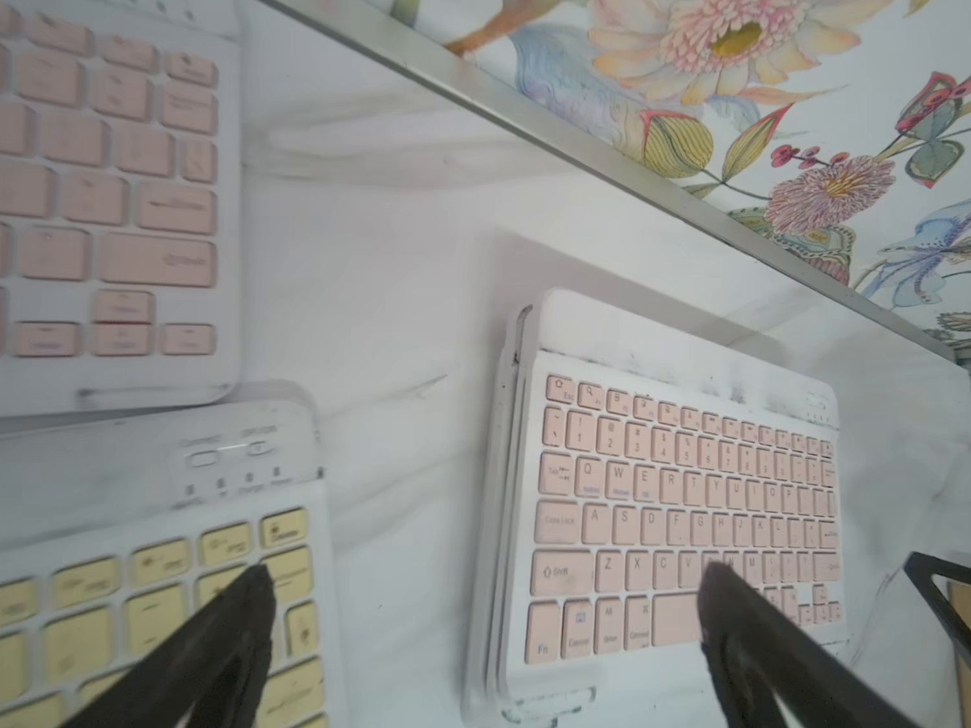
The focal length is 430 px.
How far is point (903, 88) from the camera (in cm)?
24.5
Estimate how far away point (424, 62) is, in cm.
22.1
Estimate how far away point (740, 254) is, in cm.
31.5
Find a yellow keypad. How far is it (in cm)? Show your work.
Location: (81, 635)
Edge pixels: (71, 616), (87, 674)
Size in pixels = sqrt((87 - 71)^2 + (674 - 616)^2) = 60 px
Physical size: about 1.5 cm
Distance from the camera = focal length * physical size / size in pixels = 430 * 1.5 / 60 = 10.8 cm
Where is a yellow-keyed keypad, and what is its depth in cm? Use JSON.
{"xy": [158, 562], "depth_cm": 12.7}
